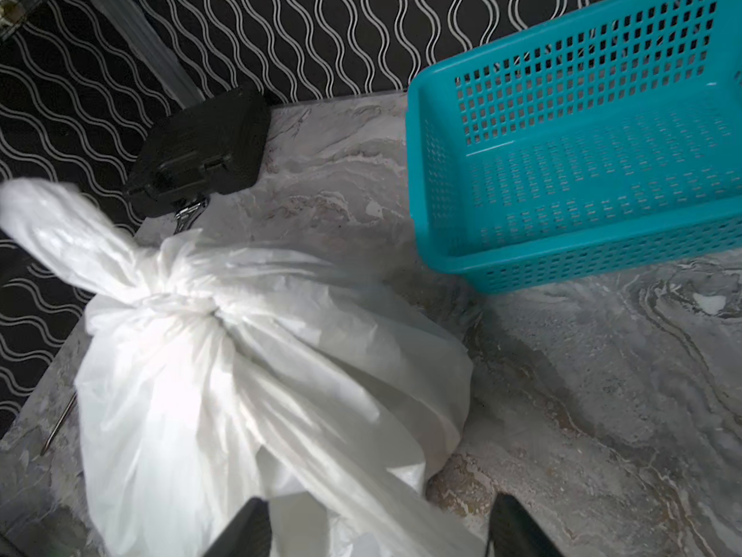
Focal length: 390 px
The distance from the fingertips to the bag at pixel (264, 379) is 0.08 m.
